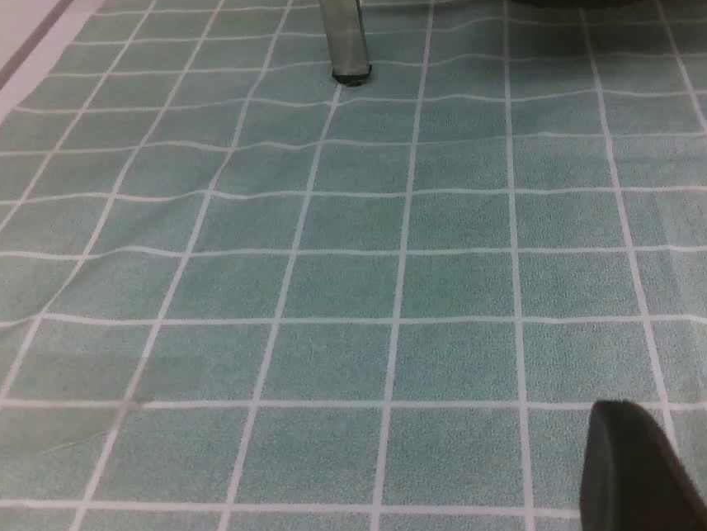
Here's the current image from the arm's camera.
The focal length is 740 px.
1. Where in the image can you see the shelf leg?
x=344, y=33
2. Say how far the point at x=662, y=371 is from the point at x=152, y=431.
~0.180 m
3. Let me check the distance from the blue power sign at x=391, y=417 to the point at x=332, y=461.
Can't see any blue power sign
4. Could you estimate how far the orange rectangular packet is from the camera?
Orange rectangular packet not found
